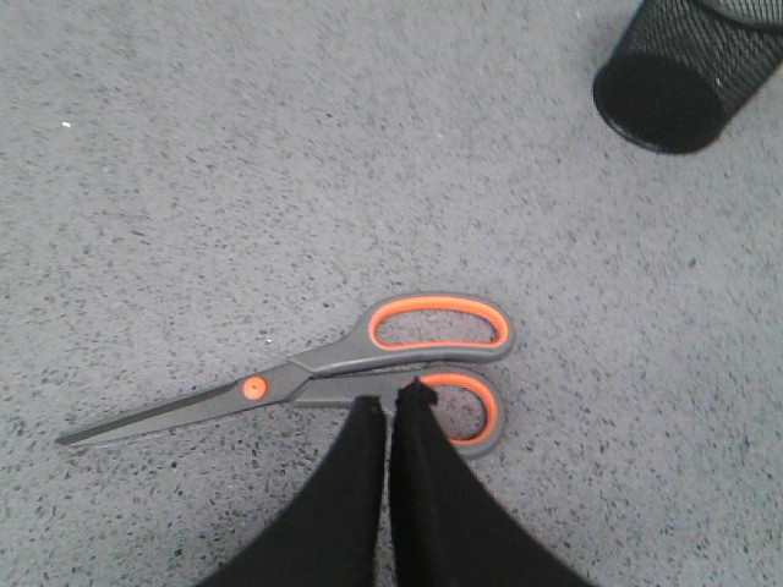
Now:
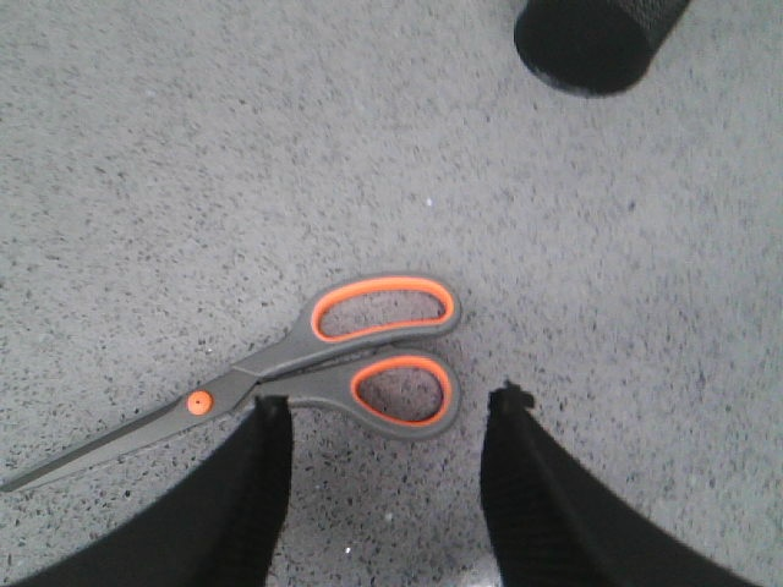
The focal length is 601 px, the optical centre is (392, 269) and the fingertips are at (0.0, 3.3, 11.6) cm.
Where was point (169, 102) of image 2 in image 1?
[262, 106]
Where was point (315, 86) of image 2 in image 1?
[398, 109]
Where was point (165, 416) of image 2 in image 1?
[221, 396]
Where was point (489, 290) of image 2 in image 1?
[543, 324]
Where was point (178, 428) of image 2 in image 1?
[230, 410]
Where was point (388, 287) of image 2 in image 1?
[445, 307]
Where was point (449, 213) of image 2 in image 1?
[512, 244]
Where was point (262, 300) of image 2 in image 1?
[324, 301]
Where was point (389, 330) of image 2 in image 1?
[443, 347]
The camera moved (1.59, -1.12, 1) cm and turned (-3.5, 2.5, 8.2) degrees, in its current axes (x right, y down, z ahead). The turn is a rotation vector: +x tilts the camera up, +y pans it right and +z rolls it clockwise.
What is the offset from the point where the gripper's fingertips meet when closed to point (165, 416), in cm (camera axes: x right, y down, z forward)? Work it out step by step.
Match in image 1: (221, 396)
Lens distortion: small
Without the rotation = (221, 396) rotated by (3.5, -2.5, -8.2) degrees = (212, 384)
Parallax in x = 212 - 165 = 47 px
Pixels from centre = 212 - 392 = -180 px
Depth = (focal length × move right - pixels from centre × move ahead) / parallax = (601 × 1.59 - (-180) × 1) / 47 = (955.59 - (-180)) / 47 = 1135.59 / 47 = 24.2 cm
Right of the camera = (x - centre x) × depth / focal length = (165 - 392) × 24.2 / 601 = -9.1 cm
Down from the camera = (y - centre y) × depth / focal length = (416 - 269) × 24.2 / 601 = 5.9 cm
From the fingertips = (right, down, depth) - fingertips = (-9.1, 5.9, 24.2) - (0.0, 3.3, 11.6) = (-9.1, 2.6, 12.6) cm
If I closed now, would that point be between the fingertips? no
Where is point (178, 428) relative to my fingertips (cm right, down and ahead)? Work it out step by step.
Match in image 1: (230, 410)
Lens distortion: small
Without the rotation = (230, 410) rotated by (3.5, -2.5, -8.2) degrees = (223, 397)
Parallax in x = 223 - 178 = 45 px
Pixels from centre = 223 - 392 = -169 px
Depth = (focal length × move right - pixels from centre × move ahead) / parallax = (601 × 1.59 - (-169) × 1) / 45 = (955.59 - (-169)) / 45 = 1124.59 / 45 = 25.0 cm
Right of the camera = (x - centre x) × depth / focal length = (178 - 392) × 25.0 / 601 = -8.9 cm
Down from the camera = (y - centre y) × depth / focal length = (428 - 269) × 25.0 / 601 = 6.6 cm
From the fingertips = (right, down, depth) - fingertips = (-8.9, 6.6, 25.0) - (0.0, 3.3, 11.6) = (-8.9, 3.3, 13.4) cm
If I closed now, would that point be between the fingertips? no
